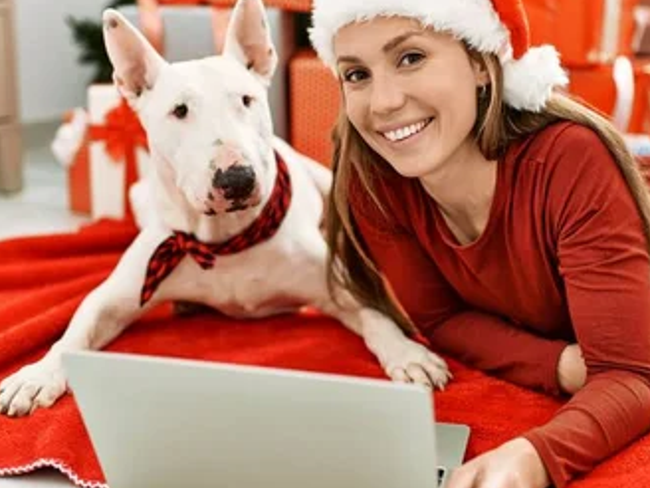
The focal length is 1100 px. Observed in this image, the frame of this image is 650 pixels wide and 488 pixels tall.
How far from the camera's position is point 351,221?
4.75 ft

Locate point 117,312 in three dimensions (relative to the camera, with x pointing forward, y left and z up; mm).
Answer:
(1570, 293, -97)

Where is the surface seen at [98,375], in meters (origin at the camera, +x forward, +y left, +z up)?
(1.01, 0.21, -0.12)

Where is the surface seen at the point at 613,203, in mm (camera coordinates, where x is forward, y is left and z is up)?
(1215, -319, 45)

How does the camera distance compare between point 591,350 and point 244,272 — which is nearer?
point 591,350

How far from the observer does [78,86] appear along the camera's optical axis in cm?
350

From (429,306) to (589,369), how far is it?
32cm

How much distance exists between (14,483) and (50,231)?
120cm

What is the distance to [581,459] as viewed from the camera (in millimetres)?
1143

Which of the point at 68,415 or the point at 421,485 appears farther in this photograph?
the point at 68,415

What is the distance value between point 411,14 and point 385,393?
1.46ft

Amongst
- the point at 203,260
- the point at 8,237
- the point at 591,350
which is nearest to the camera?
the point at 591,350

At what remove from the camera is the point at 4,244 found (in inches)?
82.9

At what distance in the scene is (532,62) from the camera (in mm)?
1266

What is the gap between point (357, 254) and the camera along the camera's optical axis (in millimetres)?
1486

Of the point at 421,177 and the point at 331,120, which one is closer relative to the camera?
the point at 421,177

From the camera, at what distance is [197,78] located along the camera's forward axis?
4.57ft

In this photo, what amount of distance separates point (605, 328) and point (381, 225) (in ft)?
1.18

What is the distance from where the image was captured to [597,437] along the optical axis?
1150mm

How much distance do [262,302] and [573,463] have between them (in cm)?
63

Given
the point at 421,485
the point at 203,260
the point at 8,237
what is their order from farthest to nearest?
the point at 8,237
the point at 203,260
the point at 421,485

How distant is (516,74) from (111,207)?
1.31m

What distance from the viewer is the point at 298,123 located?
8.07ft
